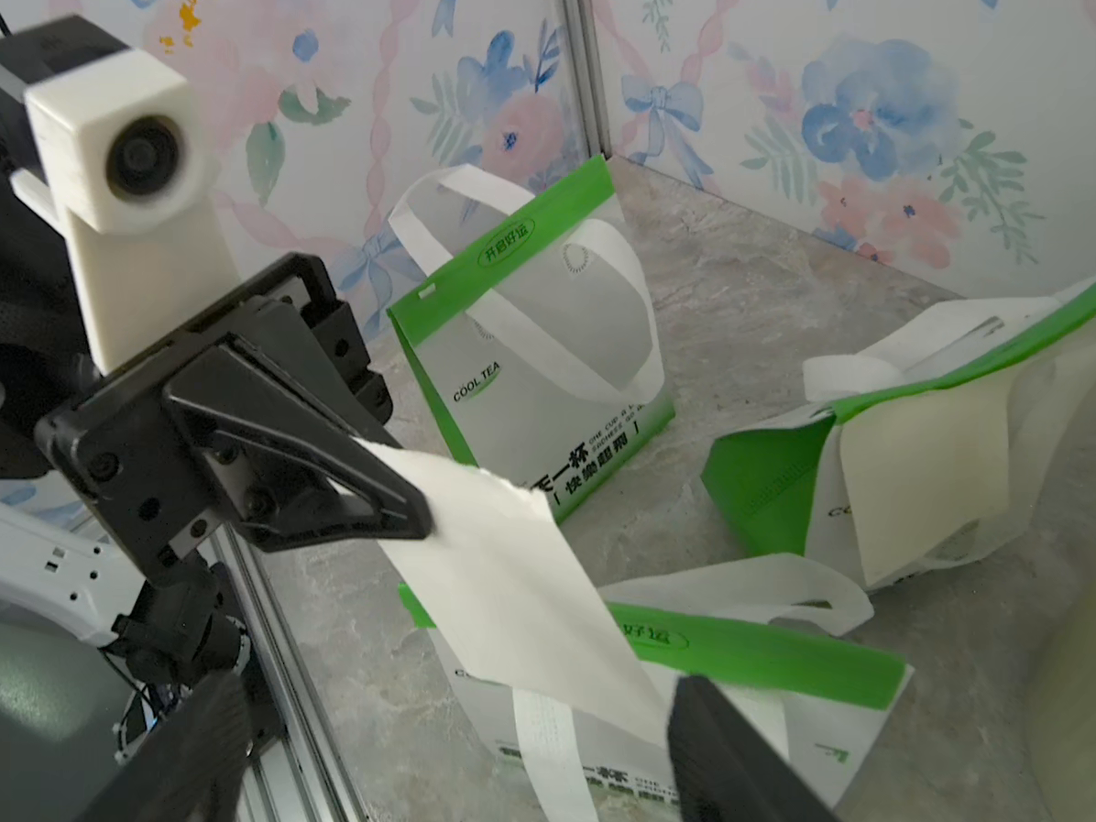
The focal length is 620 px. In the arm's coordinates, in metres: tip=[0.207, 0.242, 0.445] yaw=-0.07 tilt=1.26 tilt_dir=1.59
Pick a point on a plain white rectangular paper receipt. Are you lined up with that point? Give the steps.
Plain white rectangular paper receipt: pixel (500, 584)
Spot straight below the gripper: below the image
Gap right in the image ≈ -0.006 m
Gap up in the image ≈ 0.039 m
Image right, in the arm's axes = (cos(yaw), sin(yaw)) = (cos(-0.07), sin(-0.07)) = (0.998, -0.070)
Image up, in the arm's axes = (-sin(yaw), cos(yaw)) = (0.070, 0.998)
Move = gap right × image right + gap up × image up = -0.006 × (0.998, -0.070) + 0.039 × (0.070, 0.998) = (-0.003, 0.039) m
Goal = tip + move = (0.207, 0.242) + (-0.003, 0.039) = (0.204, 0.281) m
Length of the move = √((-0.003)² + 0.039²) = 0.039 m
Lined up (within 0.02 m)? 0.039 ≥ 0.02, so no
